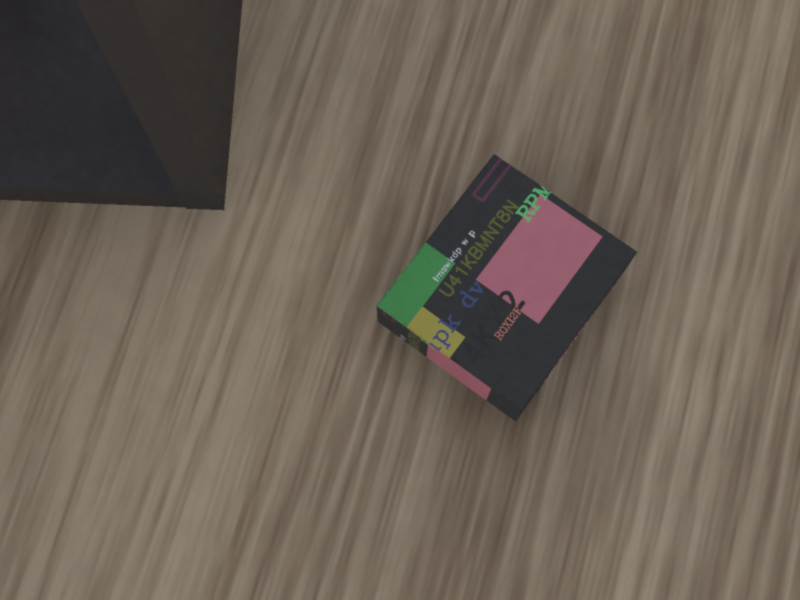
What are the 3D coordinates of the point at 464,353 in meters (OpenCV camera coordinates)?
(0.025, 0.021, 0.453)

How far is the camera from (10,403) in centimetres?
47.6

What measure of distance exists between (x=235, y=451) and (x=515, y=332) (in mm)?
124

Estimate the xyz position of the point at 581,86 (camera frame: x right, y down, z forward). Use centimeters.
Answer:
(8.1, -9.5, 51.4)

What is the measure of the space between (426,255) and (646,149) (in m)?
0.117

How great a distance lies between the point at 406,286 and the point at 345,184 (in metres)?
0.066

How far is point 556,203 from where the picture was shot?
1.541ft

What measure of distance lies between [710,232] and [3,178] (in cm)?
30.2

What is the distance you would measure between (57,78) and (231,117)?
0.248 ft

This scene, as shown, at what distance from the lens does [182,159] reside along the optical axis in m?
0.443

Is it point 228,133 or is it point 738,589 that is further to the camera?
point 228,133

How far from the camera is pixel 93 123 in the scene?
491mm

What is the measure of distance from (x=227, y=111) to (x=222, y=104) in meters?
0.013

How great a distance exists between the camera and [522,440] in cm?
47.3

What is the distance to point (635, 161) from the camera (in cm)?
50.5

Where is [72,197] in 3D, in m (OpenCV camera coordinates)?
(-0.140, -0.044, 0.492)

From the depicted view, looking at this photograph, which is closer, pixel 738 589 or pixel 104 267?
pixel 738 589

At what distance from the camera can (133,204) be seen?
0.498 meters

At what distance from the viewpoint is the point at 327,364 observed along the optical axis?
481 mm

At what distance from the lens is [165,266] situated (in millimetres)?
492
